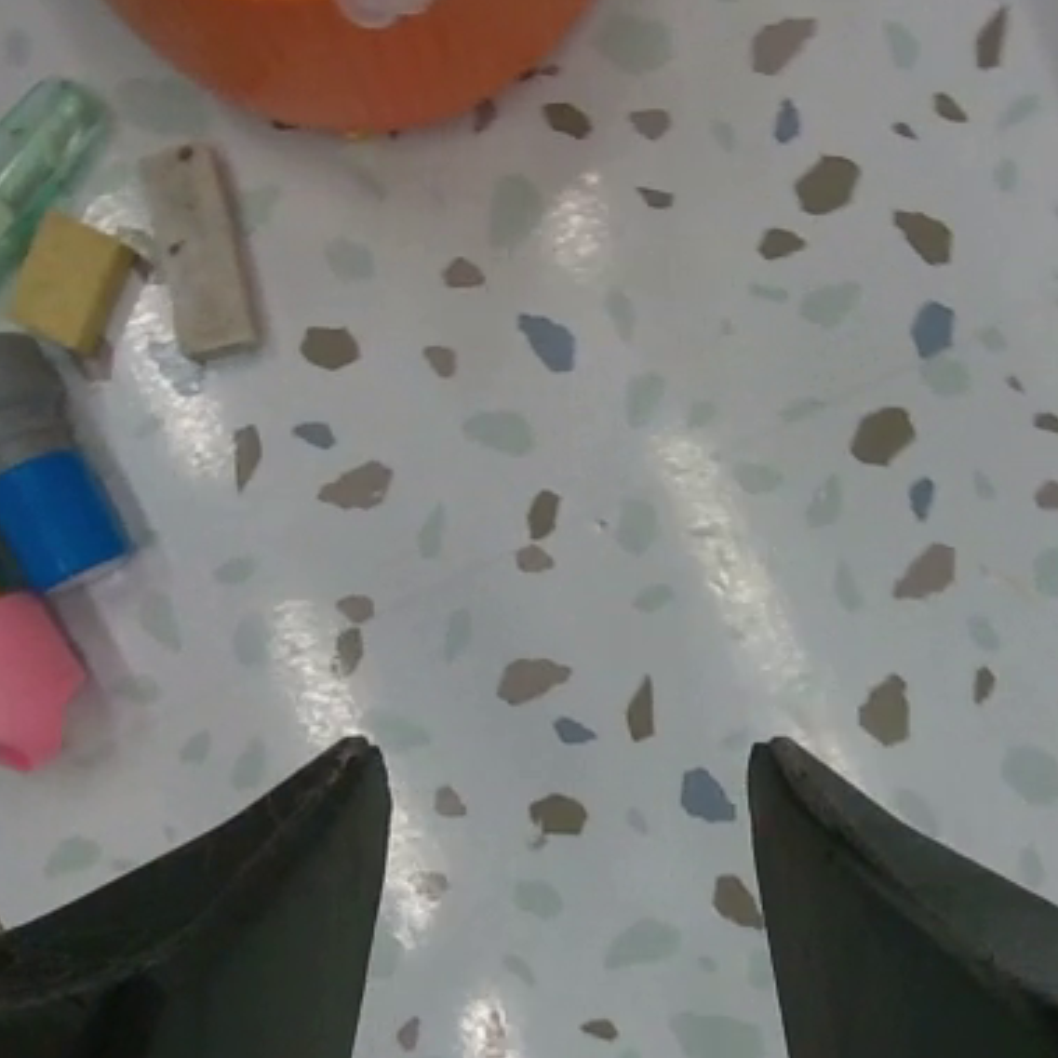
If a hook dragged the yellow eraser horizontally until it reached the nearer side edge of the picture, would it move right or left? Left
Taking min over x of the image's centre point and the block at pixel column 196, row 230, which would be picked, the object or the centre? The object
